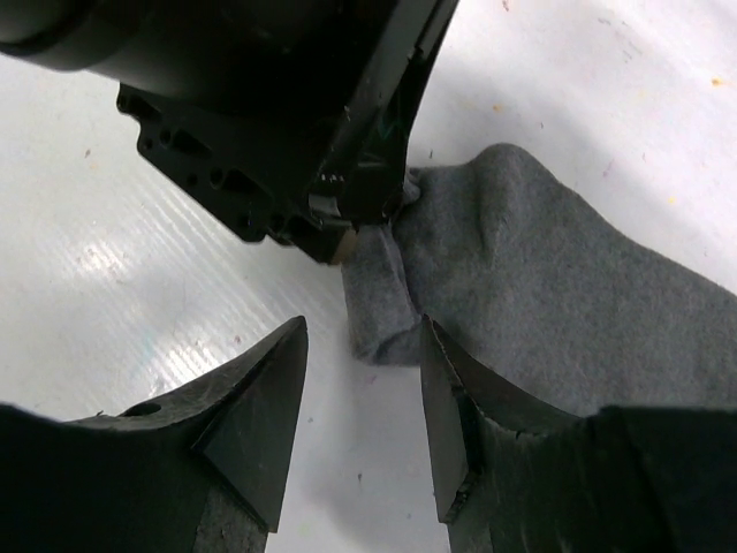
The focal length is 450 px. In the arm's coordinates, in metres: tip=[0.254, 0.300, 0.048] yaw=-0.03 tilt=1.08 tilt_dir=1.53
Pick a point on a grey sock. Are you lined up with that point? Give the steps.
Grey sock: pixel (582, 316)
Where the gripper would land if it went straight down: (363, 335)
Offset right in the picture: about 0.092 m
Offset up in the picture: about 0.009 m
Picture right, in the arm's axes = (cos(yaw), sin(yaw)) = (cos(-0.03), sin(-0.03)) = (1.000, -0.030)
Picture up, in the arm's axes = (-sin(yaw), cos(yaw)) = (0.030, 1.000)
Move = offset right * picture right + offset up * picture up = 0.092 * (1.000, -0.030) + 0.009 * (0.030, 1.000) = (0.092, 0.006) m
Goal = tip + move = (0.254, 0.300) + (0.092, 0.006) = (0.346, 0.306) m
Length of the move = sqrt(0.092^2 + 0.006^2) = 0.092 m
Lined up (within 0.02 m)? 0.092 >= 0.02, so no
